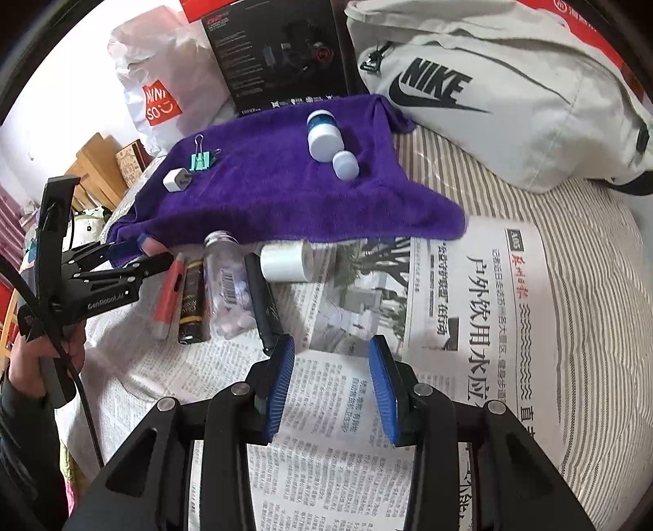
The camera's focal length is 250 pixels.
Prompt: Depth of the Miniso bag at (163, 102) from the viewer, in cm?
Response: Roughly 26.9 cm from the viewpoint.

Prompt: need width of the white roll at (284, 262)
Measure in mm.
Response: roughly 38 mm

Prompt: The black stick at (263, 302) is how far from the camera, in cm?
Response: Approximately 16.2 cm.

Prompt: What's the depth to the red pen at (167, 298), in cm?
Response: About 19.2 cm.

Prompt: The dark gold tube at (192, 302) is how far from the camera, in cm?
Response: 18.3 cm from the camera.

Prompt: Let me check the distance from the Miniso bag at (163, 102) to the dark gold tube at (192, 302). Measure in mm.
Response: About 364 mm apart.

